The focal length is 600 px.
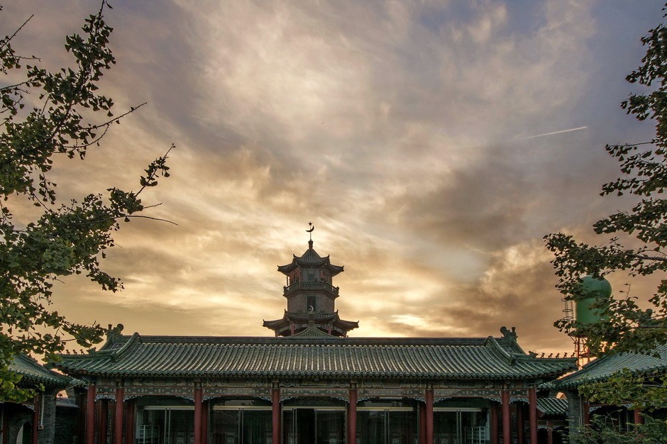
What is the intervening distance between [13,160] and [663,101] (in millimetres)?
10692

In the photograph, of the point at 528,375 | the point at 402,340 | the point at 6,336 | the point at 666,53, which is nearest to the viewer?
the point at 6,336

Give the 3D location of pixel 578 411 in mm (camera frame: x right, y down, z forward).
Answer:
(10902, 8431, 26589)

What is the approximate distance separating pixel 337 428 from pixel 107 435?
11.1 metres

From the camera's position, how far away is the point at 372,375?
25.8 meters

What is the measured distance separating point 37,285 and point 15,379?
1.53 m

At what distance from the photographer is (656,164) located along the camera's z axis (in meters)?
10.3

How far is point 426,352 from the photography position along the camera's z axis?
2966 centimetres

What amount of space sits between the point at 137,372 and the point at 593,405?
1963 centimetres

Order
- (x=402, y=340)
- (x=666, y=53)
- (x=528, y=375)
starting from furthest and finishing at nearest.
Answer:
(x=402, y=340)
(x=528, y=375)
(x=666, y=53)

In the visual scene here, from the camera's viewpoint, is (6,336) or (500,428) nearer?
(6,336)

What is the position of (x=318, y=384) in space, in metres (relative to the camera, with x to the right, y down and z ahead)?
(-0.69, 7.29, 26.42)

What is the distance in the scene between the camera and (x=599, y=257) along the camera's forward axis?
10178 mm

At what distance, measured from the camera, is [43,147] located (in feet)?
31.5

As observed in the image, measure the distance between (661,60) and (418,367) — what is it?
19443 mm

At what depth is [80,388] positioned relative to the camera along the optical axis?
96.7 feet

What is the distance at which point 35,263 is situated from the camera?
8.68 metres

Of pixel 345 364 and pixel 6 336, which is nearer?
pixel 6 336

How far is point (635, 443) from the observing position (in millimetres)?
16997

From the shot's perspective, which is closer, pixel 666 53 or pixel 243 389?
pixel 666 53

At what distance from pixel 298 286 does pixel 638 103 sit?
40221mm

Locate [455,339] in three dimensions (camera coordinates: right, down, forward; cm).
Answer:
(626, 603, 3055)

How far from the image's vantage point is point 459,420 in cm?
2735
